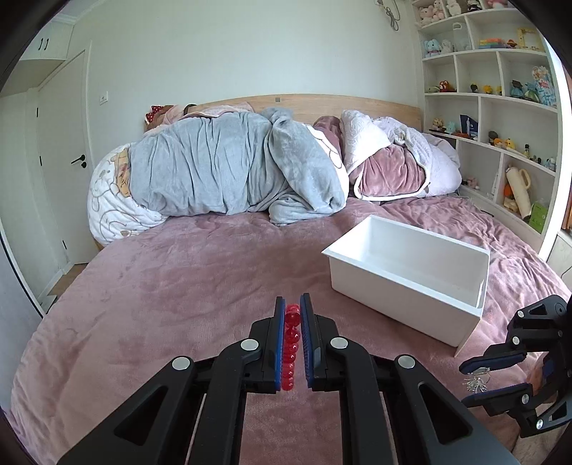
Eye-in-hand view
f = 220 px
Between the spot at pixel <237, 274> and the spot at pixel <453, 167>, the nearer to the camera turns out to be the spot at pixel <237, 274>.
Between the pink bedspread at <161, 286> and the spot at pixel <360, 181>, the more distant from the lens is the spot at pixel <360, 181>.
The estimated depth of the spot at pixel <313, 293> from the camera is 429 mm.
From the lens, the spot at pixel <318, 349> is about 77 mm away.
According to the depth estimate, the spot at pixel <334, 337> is 84 mm from the camera.
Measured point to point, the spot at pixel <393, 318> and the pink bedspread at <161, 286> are 529 mm apart.
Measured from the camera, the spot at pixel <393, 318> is 345 mm away.
